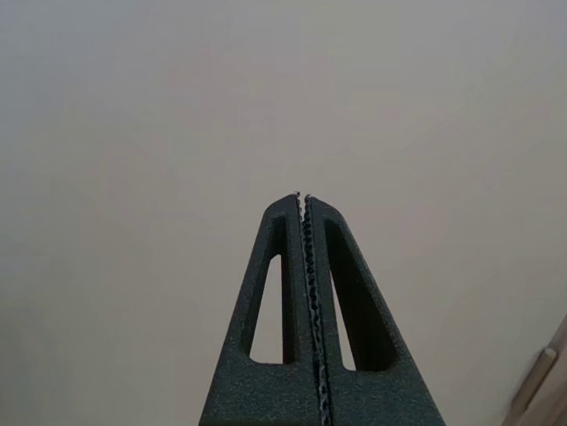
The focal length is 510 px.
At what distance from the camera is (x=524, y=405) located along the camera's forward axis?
71.9 centimetres

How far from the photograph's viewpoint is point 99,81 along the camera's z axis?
1.504 ft

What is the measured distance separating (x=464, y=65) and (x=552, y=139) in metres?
0.12

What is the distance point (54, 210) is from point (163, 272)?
13.9cm

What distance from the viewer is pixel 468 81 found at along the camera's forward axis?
0.45 meters

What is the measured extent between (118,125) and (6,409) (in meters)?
0.57

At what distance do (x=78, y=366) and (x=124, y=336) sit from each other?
0.344ft

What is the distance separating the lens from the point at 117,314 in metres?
0.62

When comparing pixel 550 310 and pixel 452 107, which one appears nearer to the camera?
pixel 452 107

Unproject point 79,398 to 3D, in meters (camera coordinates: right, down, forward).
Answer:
(-0.311, 0.281, 0.733)

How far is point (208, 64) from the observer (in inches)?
17.66

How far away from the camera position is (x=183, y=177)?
0.51m

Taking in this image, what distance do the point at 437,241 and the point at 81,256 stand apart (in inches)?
15.85

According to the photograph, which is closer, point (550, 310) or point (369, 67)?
point (369, 67)

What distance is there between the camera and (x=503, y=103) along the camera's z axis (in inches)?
18.26

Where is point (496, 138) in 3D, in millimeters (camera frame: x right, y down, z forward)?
(196, -68, 482)

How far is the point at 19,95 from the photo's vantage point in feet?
1.53

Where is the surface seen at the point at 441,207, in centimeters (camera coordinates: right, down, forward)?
(16.0, -0.5, 52.6)

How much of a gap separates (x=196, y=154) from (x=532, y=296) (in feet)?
1.36

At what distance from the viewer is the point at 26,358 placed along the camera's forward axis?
684mm
